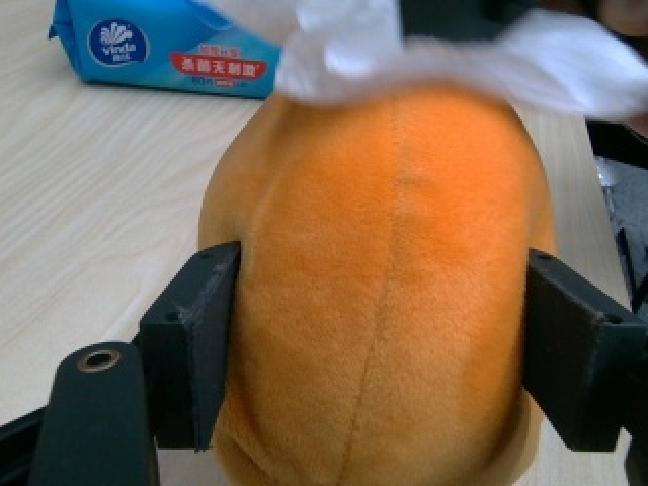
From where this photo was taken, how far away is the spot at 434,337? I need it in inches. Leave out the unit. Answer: 2.7
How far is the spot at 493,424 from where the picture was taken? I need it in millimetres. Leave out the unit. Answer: 73
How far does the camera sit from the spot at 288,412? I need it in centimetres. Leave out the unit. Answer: 7.1
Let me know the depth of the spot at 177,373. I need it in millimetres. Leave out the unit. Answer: 67
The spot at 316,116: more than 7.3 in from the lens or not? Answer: No.
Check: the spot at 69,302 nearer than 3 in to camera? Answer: No.
